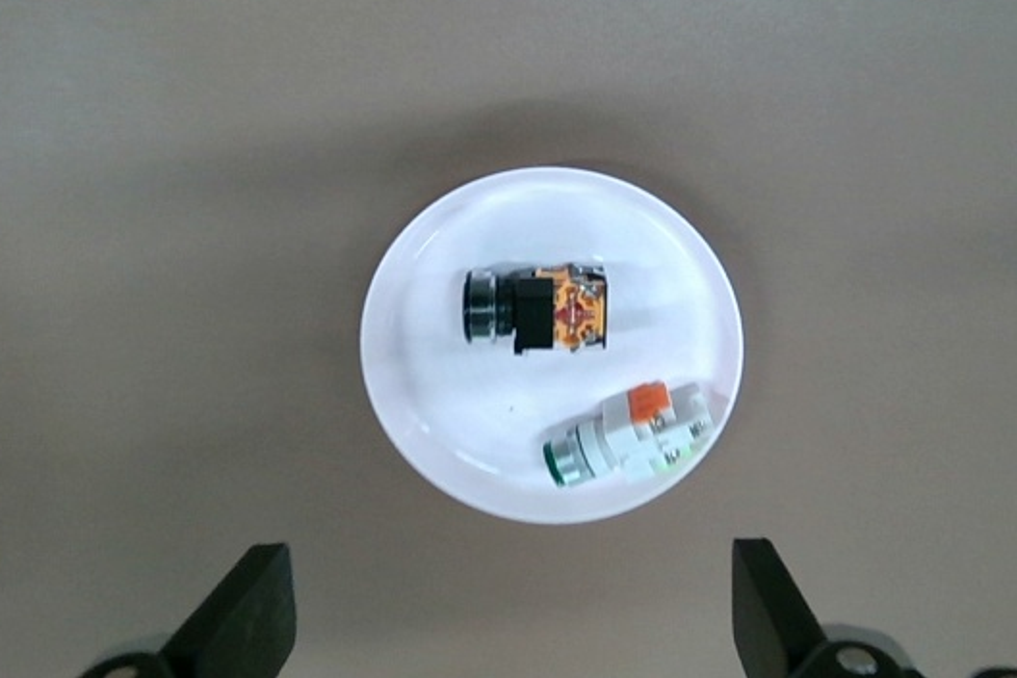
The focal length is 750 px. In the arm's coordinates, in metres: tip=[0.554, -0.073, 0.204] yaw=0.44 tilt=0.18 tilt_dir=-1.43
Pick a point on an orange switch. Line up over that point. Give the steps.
Orange switch: pixel (536, 309)
Going straight down, the gripper lands at: (554, 299)
Offset right in the picture ~ -0.009 m
Offset up in the picture ~ -0.005 m
Picture right, in the arm's axes = (cos(yaw), sin(yaw)) = (cos(0.44), sin(0.44)) = (0.905, 0.426)
Picture up, in the arm's axes = (-sin(yaw), cos(yaw)) = (-0.426, 0.905)
Move = offset right * picture right + offset up * picture up = -0.009 * (0.905, 0.426) + (-0.005) * (-0.426, 0.905) = (-0.006, -0.008) m
Target = tip + move = (0.554, -0.073) + (-0.006, -0.008) = (0.548, -0.081) m
Length of the move = sqrt((-0.006)**2 + (-0.008)**2) = 0.010 m
Lined up already (within 0.02 m)? 0.010 < 0.02, so yes
